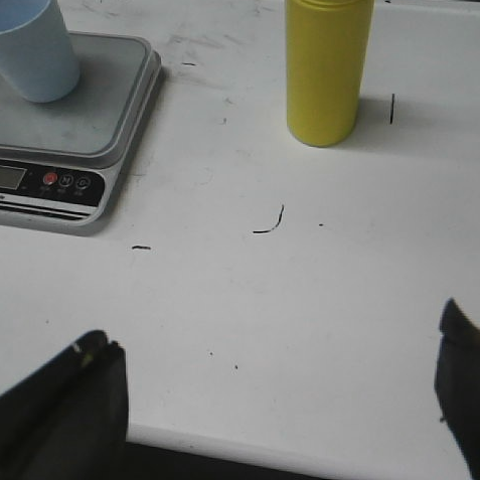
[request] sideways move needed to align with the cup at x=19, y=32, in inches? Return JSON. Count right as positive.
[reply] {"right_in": -7.3}
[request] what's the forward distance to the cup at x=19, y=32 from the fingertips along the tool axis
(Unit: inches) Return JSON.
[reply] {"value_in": 11.5}
